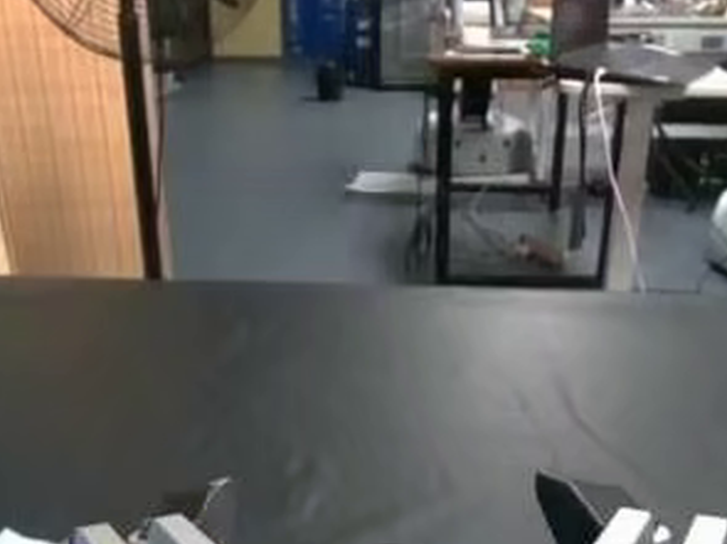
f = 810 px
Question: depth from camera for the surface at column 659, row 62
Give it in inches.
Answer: 63.6

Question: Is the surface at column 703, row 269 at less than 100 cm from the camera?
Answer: Nope.

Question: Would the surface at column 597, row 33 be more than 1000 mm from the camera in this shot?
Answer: Yep.

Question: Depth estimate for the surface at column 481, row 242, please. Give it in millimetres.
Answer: 3029

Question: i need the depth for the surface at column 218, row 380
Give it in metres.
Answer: 0.502

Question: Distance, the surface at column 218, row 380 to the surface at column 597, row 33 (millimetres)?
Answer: 1531

